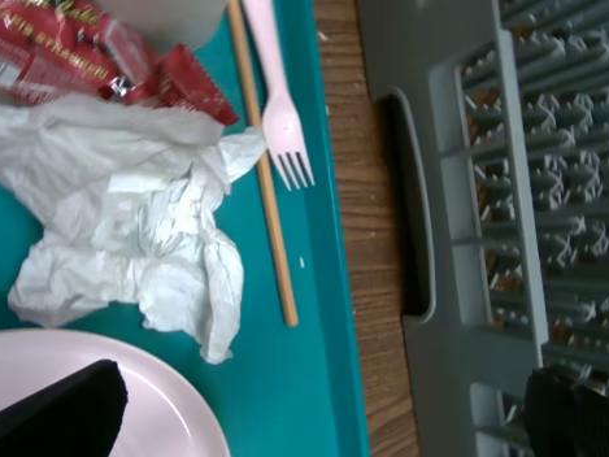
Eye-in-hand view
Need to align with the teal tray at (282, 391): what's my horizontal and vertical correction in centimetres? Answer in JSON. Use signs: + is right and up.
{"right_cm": -2.5, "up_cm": -12.3}

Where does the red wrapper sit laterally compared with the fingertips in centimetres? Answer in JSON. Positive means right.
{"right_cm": -12.6}

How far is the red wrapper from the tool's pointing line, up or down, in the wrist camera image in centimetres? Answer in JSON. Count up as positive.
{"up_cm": 6.4}

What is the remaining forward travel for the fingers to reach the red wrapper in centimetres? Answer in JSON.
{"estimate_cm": 13.3}

